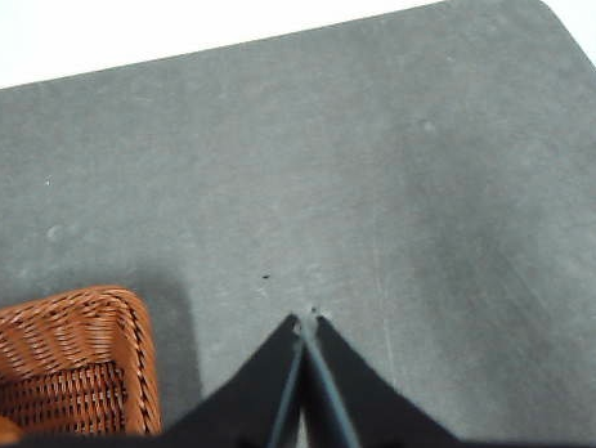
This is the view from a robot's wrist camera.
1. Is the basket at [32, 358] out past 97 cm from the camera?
no
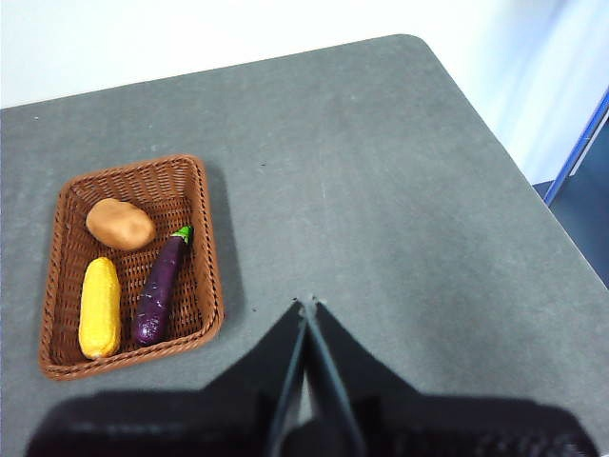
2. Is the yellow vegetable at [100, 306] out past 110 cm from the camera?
no
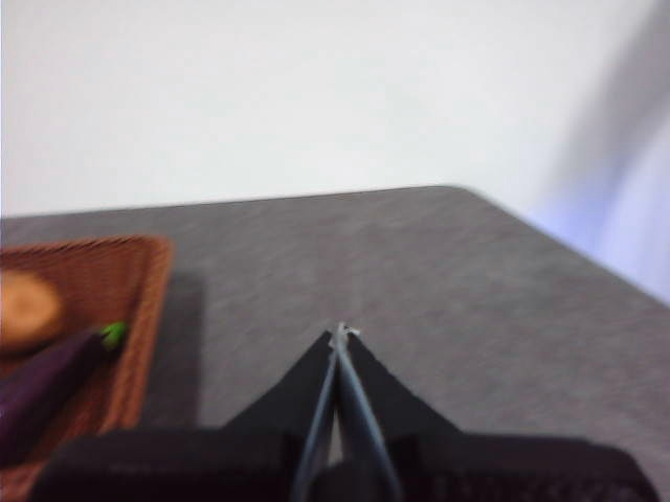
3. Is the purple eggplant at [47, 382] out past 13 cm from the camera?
yes
